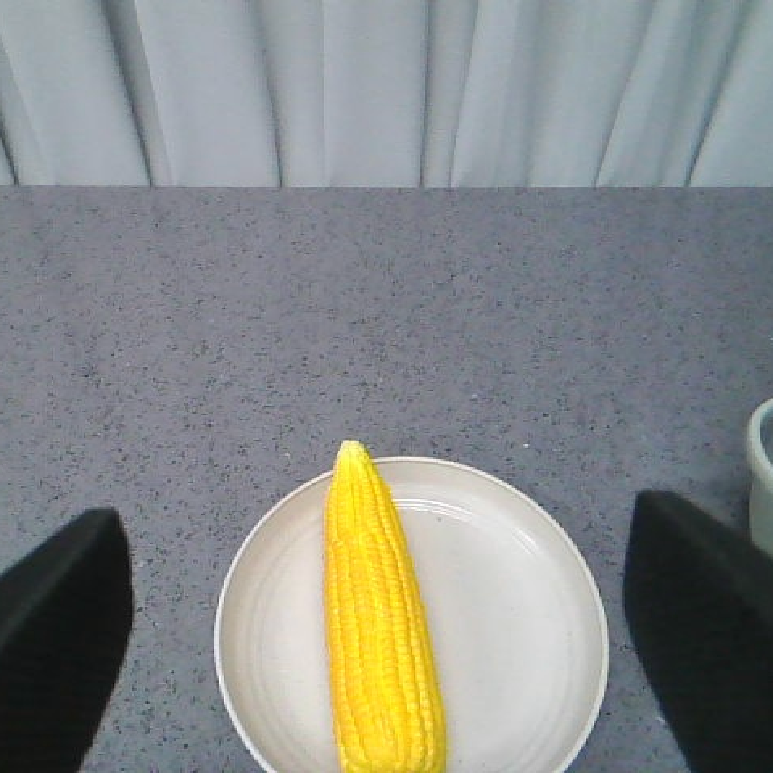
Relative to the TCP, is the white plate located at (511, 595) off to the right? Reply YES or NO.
YES
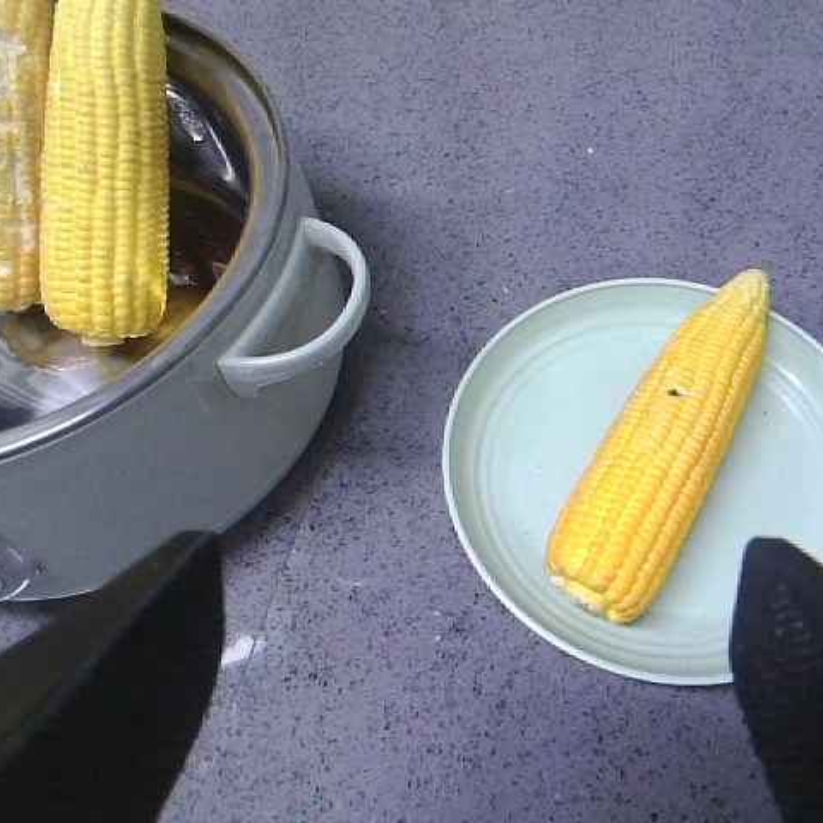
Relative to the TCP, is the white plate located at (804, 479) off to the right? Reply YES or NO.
YES
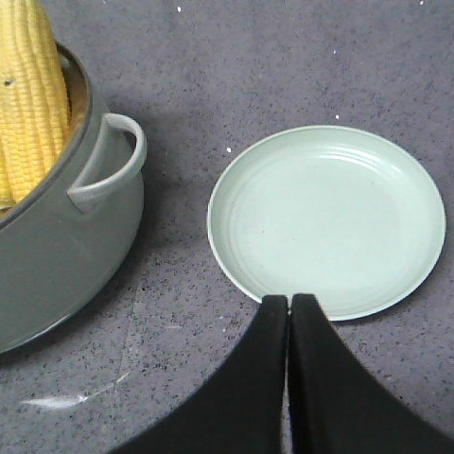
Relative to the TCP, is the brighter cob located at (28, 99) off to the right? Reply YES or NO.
NO
